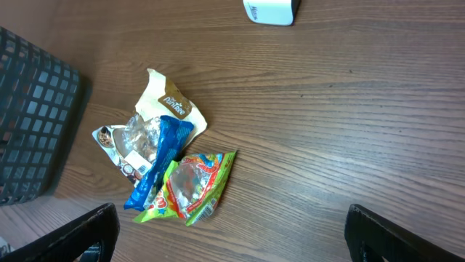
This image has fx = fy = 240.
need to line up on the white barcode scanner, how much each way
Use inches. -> 2.6 inches to the right, 3.5 inches up
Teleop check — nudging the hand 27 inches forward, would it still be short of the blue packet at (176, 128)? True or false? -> false
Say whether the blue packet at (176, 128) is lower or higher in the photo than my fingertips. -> higher
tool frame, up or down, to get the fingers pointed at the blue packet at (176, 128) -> down
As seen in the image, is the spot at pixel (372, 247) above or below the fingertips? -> below
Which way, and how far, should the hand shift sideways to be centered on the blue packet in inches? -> 4.1 inches to the left
